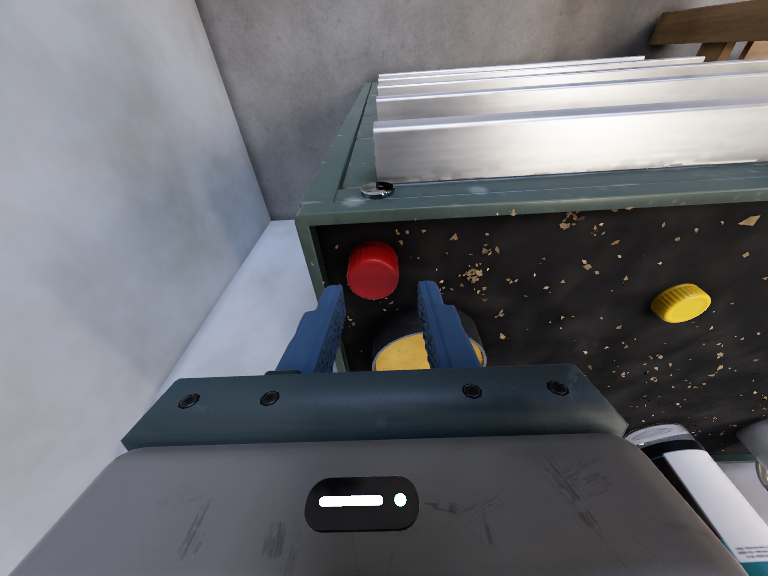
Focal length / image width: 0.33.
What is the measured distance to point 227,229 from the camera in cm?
88.3

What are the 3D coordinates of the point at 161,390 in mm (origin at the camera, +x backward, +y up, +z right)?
(-601, -223, -484)

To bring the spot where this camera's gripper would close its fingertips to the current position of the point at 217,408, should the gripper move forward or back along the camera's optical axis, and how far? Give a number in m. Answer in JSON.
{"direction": "back", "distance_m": 0.096}

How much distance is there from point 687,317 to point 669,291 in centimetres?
2.8

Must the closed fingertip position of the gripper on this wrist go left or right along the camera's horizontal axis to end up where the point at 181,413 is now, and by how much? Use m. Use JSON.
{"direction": "left", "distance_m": 0.047}

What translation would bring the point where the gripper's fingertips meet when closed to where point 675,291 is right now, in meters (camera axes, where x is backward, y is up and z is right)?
(-0.045, 0.003, 0.222)

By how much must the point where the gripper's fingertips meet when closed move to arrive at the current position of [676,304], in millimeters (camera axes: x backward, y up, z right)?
(-43, -6, 220)

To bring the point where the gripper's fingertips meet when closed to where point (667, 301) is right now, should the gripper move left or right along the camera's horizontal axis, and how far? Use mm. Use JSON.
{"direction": "right", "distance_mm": 218}

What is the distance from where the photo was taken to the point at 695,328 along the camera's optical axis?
0.244 metres

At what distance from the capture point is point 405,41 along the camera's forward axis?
837 mm

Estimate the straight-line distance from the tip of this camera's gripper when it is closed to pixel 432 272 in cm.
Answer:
5.5

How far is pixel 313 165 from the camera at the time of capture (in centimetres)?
106.5

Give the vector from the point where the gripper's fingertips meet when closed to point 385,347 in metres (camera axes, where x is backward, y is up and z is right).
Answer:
(-0.047, -0.040, 0.003)

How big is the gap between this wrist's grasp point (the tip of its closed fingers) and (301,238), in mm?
62

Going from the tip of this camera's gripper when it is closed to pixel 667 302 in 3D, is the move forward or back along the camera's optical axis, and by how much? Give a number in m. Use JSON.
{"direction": "forward", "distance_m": 0.047}

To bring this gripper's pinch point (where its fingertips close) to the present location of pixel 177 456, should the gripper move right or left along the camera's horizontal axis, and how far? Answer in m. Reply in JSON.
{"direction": "left", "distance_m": 0.040}

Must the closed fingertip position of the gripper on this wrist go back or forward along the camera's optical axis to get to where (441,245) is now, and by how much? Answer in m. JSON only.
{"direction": "forward", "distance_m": 0.023}

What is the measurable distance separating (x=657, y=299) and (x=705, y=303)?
2.7 centimetres

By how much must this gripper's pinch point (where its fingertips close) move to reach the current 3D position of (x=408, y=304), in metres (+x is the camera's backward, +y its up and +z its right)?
(-0.058, -0.007, 0.021)

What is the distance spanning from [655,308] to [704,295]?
0.028m
